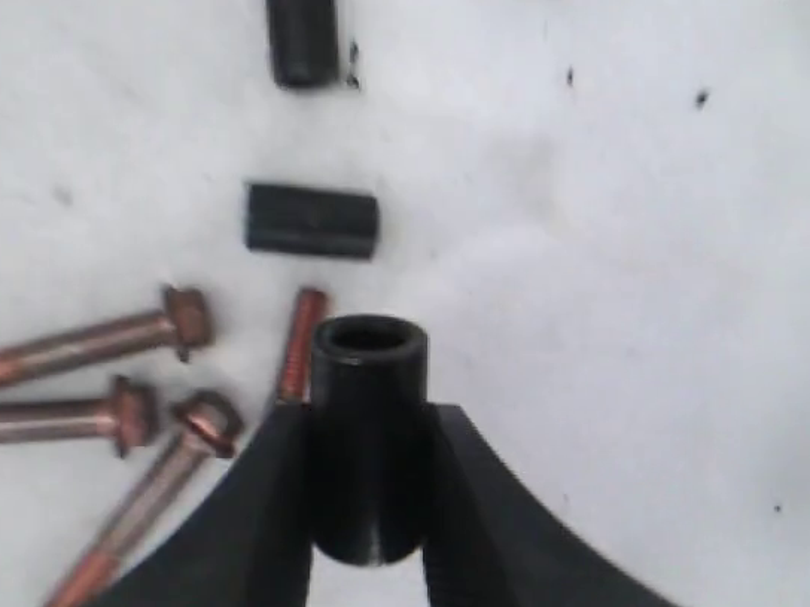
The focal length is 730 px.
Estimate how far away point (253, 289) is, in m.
0.205
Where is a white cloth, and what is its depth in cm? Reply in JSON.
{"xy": [657, 322], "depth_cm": 22.5}
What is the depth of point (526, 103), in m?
0.216
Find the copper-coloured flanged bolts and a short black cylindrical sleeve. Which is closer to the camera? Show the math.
Copper-coloured flanged bolts: pixel (63, 356), depth: about 19.3 cm
Short black cylindrical sleeve: pixel (370, 372), depth: about 10.3 cm
Comparison: 10.3 < 19.3
Closer to the camera: short black cylindrical sleeve
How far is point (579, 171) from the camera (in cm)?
21.9
